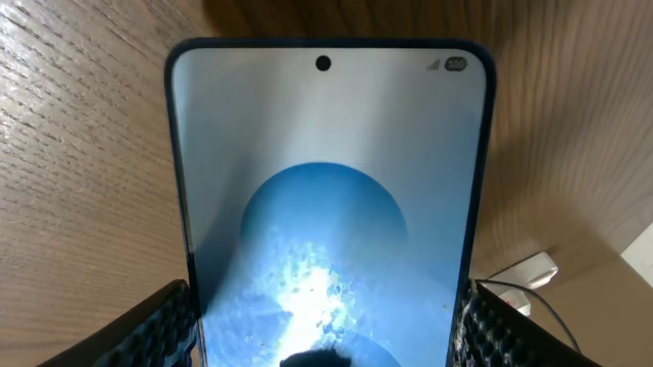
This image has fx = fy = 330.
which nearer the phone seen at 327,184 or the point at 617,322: The phone seen at 327,184.
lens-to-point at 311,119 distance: 71 mm.
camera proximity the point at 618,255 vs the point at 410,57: The point at 410,57.
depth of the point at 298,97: 69 mm.
